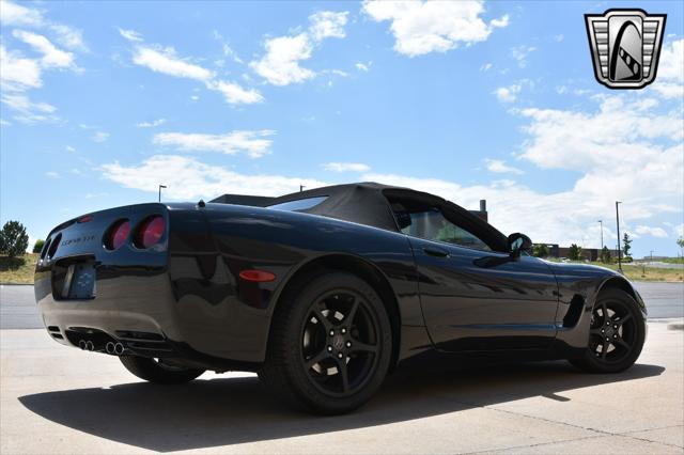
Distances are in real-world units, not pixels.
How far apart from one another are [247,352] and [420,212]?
5.26 feet

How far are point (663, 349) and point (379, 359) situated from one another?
15.1 feet

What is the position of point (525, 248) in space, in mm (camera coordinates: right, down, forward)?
(1281, 146, 4523)

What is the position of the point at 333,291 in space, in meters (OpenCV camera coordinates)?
(-0.04, 0.33, 3.33)

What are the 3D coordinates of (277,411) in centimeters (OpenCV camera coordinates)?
(-35, 99, 349)

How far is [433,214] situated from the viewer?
14.0 ft

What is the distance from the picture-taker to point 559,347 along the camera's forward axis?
474 cm

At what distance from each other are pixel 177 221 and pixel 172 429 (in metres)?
0.99

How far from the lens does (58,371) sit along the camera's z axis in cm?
496

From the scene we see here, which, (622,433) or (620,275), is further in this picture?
(620,275)

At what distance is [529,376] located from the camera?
4941 mm

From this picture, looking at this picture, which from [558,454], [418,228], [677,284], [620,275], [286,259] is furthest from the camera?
[677,284]

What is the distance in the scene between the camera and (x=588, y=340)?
4.99 m

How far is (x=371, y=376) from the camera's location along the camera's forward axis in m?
3.47

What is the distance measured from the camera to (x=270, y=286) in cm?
314

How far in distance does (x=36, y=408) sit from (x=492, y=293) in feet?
9.10

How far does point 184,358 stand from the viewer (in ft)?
9.80

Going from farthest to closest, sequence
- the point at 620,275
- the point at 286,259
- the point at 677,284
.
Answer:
1. the point at 677,284
2. the point at 620,275
3. the point at 286,259

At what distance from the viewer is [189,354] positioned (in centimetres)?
299

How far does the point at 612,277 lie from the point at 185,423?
3659 millimetres

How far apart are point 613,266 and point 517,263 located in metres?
73.1

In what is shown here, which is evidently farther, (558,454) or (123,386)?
(123,386)

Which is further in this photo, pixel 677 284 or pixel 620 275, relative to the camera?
pixel 677 284
